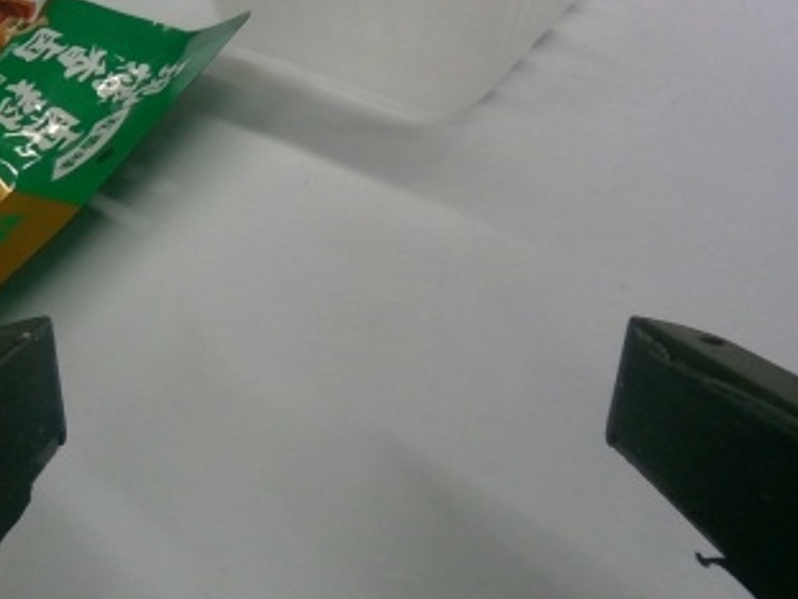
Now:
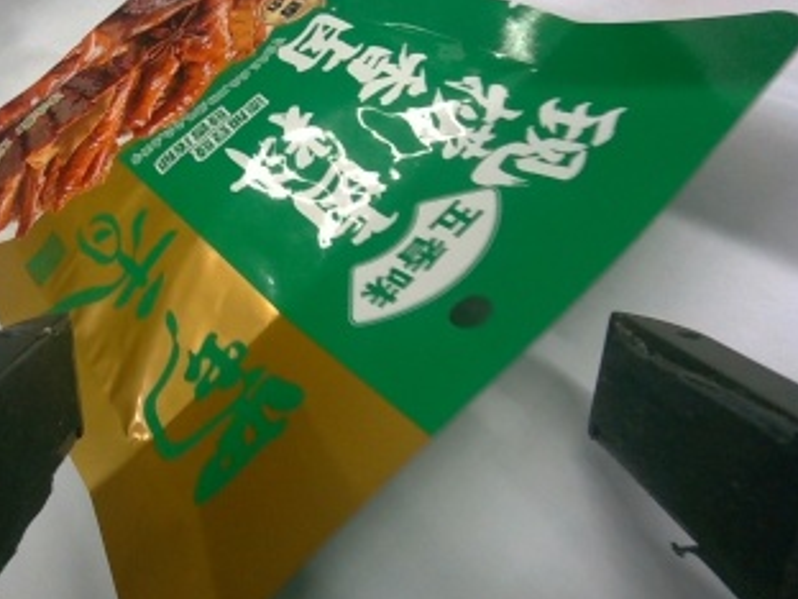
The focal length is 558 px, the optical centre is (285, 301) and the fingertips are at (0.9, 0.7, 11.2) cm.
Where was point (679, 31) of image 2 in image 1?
[215, 29]
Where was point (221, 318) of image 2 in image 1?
out of view
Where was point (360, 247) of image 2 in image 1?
[62, 148]
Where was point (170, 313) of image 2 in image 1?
out of view
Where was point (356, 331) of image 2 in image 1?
[54, 183]
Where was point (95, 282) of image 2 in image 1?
out of view
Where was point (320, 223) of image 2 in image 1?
[39, 140]
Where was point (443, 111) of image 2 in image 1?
[114, 80]
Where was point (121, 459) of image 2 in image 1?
out of view
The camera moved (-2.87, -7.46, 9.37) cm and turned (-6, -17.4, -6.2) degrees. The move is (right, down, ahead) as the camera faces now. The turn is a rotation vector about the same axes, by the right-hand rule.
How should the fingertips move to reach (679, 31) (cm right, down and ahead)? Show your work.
Match in image 1: (215, 29)
Lens distortion: small
With the camera's turn undone = (215, 29) rotated by (6, 17.4, 6.2) degrees = (423, -50)
Parallax in x = 423 - 679 = -256 px
Pixels from centre = 423 - 285 = 138 px
Depth = (focal length × move right - pixels from centre × move ahead) / parallax = (558 × (-2.87) - 138 × 9.37) / (-256) = (-1601.46 - 1293.06) / (-256) = -2894.52 / (-256) = 11.3 cm
Right of the camera = (x - centre x) × depth / focal length = (679 - 285) × 11.3 / 558 = 8.0 cm
Down from the camera = (y - centre y) × depth / focal length = (31 - 301) × 11.3 / 558 = -5.5 cm
From the fingertips = (right, down, depth) - fingertips = (8.0, -5.5, 11.3) - (0.9, 0.7, 11.2) = (7.1, -6.2, 0.1) cm
Between the fingers? no
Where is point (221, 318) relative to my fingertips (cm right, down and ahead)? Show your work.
Match in image 1: out of view, so can't triangulate
Estimated depth ≈ 13.2 cm
Right of the camera = (x - centre x) × depth / focal length = (221 - 285) × 13.2 / 558 = -1.5 cm
Down from the camera = (y - centre y) × depth / focal length = (318 - 301) × 13.2 / 558 = 0.4 cm
From the fingertips = (right, down, depth) - fingertips = (-1.5, 0.4, 13.2) - (0.9, 0.7, 11.2) = (-2.4, -0.3, 2.0) cm
Between the fingers? no
